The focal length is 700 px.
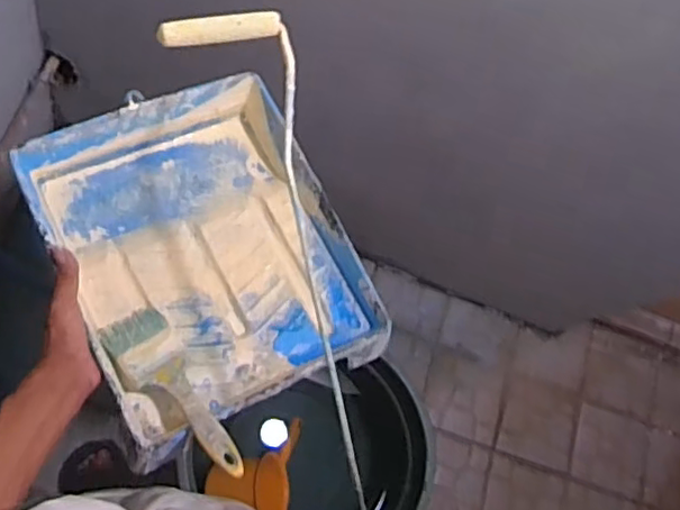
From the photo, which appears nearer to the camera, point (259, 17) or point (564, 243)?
point (259, 17)

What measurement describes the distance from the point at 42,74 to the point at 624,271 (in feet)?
4.589

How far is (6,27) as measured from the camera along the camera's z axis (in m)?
1.092

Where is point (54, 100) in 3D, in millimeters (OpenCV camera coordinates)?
(-588, -318, 1412)

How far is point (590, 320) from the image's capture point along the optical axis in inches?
70.44

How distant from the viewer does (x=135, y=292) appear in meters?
0.731

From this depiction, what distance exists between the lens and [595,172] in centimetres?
171.0

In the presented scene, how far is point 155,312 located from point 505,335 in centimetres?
120.9

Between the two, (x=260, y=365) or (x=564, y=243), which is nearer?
(x=260, y=365)

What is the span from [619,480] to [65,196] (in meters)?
1.551

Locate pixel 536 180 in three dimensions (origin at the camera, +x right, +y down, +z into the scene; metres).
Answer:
(0.470, -0.179, 1.710)

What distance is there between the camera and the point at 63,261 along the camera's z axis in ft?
2.186

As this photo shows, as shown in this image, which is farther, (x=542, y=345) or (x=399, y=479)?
(x=542, y=345)

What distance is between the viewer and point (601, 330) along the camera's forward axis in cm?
179.9

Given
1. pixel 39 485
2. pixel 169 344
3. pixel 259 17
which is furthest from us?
pixel 39 485

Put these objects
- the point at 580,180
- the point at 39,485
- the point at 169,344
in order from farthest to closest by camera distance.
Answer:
1. the point at 580,180
2. the point at 39,485
3. the point at 169,344

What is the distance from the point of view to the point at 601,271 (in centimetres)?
176.3

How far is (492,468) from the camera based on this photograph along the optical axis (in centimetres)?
169.0

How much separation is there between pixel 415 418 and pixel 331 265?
0.712m

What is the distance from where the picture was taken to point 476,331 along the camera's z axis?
5.717 feet

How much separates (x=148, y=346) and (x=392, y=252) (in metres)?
1.039

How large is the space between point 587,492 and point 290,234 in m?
1.272

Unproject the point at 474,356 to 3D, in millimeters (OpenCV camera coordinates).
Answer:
(330, 250, 1742)
